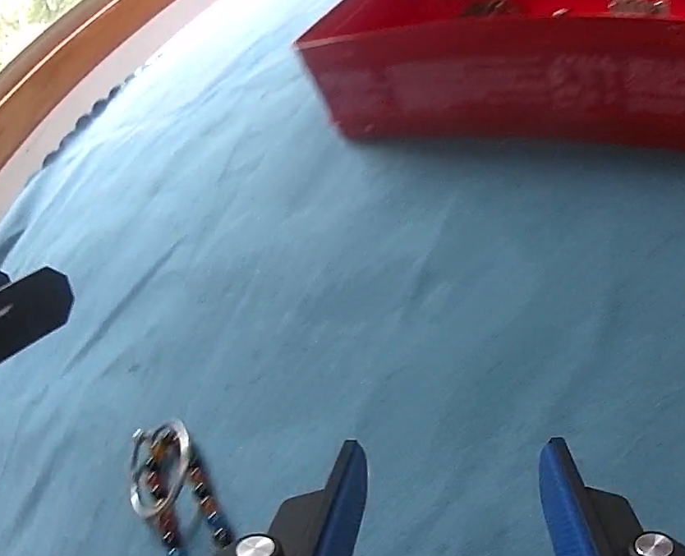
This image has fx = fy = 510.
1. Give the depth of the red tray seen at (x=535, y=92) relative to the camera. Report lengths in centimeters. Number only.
21.0
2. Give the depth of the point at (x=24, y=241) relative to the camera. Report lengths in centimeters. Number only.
51.6
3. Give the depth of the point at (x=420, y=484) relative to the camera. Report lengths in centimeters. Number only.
15.6
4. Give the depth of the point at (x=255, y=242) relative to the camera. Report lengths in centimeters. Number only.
27.8
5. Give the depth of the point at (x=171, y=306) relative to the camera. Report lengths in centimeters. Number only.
28.2
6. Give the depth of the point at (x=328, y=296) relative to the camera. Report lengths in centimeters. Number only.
22.8
